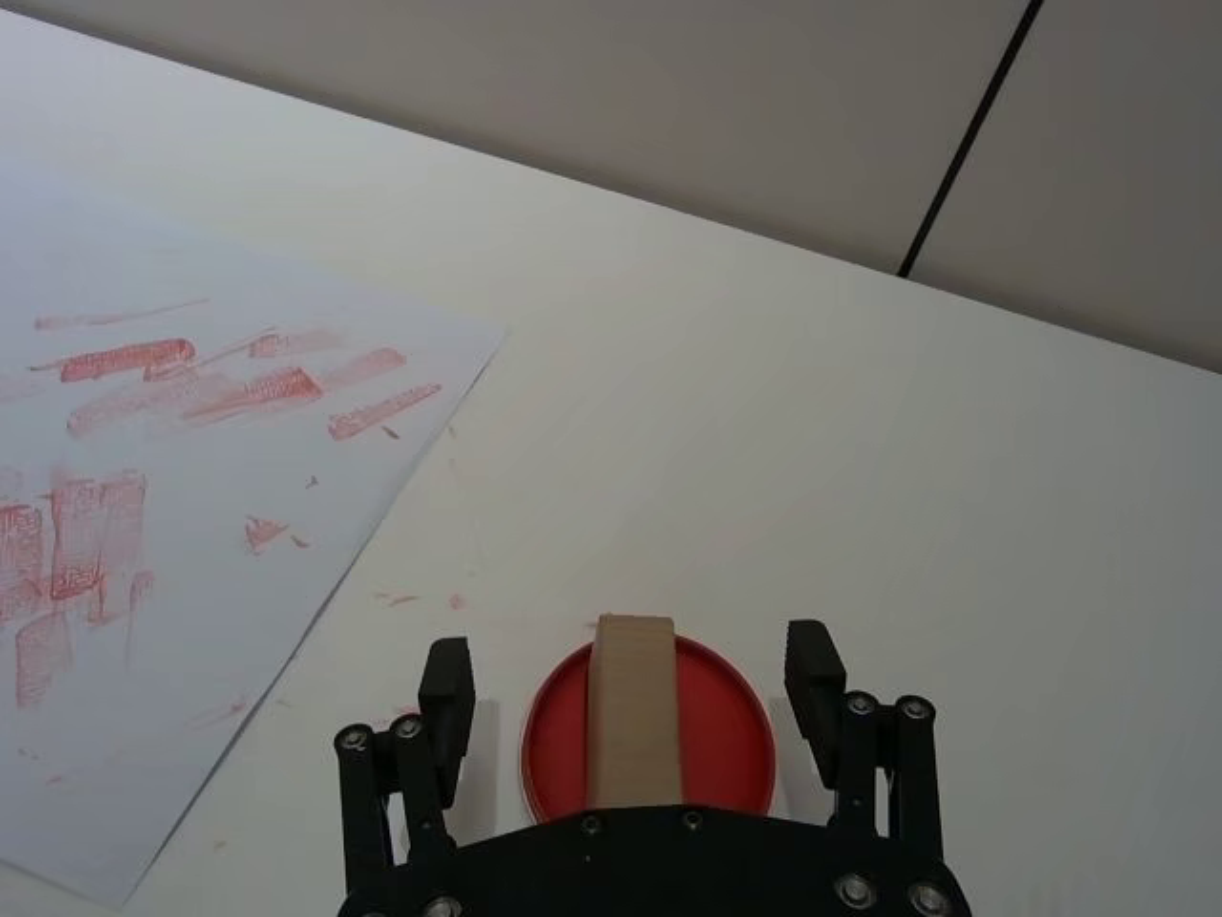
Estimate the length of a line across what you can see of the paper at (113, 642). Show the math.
True size ~ 21.6 cm
Edge pixels: (34, 872), (249, 253)
Size in the image = sqrt((249 - 34)**2 + (872 - 253)**2) = 655 px
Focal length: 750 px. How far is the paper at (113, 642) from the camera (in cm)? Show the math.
Depth = focal length * true size / size in the image = 750 * 21.6 / 655 = 24.7 cm
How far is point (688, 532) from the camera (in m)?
0.243
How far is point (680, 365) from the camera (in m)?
0.281
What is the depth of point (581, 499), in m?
0.247
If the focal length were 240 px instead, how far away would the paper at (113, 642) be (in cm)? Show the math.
Depth = focal length * true size / size in the image = 240 * 21.6 / 655 = 7.9 cm
